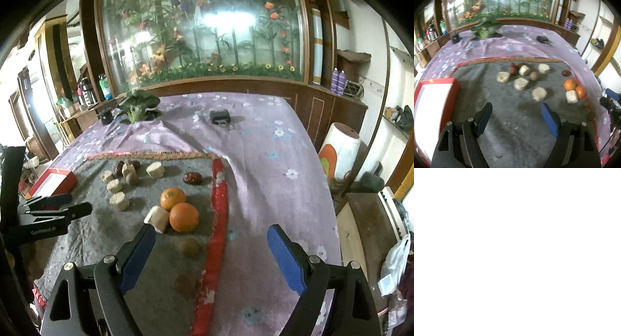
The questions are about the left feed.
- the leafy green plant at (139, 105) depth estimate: 0.412 m
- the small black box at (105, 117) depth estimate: 0.530 m
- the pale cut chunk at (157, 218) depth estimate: 0.178 m
